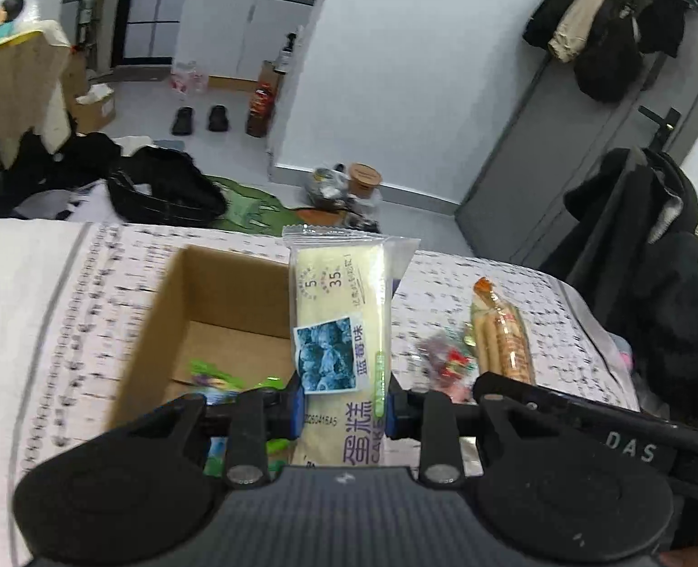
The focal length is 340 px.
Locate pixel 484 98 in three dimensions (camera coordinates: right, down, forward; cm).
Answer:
(57.6, -79.0, 119.7)

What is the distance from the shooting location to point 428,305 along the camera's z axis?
0.435 metres

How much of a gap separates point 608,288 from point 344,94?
109.1 centimetres

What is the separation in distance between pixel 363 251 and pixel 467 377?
1.002 ft

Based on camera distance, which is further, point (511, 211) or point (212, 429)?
point (511, 211)

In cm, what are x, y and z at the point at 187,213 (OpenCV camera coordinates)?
(-46.7, -20.6, 88.8)

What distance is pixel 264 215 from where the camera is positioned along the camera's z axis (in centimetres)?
118.1

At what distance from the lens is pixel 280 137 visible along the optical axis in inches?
50.14

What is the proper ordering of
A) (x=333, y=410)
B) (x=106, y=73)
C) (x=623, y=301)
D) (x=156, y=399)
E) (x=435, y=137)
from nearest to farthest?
(x=333, y=410)
(x=156, y=399)
(x=623, y=301)
(x=435, y=137)
(x=106, y=73)

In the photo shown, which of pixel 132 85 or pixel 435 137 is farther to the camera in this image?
pixel 132 85

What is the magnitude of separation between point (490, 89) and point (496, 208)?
541mm

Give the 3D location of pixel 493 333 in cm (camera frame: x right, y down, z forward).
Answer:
(8.1, 2.7, 17.4)

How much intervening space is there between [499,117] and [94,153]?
1.673 metres

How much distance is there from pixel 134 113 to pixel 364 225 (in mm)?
1541

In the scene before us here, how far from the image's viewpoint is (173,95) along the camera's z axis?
172.6 centimetres

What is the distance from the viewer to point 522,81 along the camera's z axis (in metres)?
1.129

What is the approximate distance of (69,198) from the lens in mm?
788

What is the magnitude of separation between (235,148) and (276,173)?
312mm

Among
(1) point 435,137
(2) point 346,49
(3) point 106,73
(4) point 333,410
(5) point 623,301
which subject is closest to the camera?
(4) point 333,410

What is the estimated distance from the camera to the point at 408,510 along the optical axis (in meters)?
0.049

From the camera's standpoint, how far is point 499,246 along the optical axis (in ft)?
4.489

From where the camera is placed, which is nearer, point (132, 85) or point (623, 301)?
point (623, 301)

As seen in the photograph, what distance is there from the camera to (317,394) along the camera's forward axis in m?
0.123
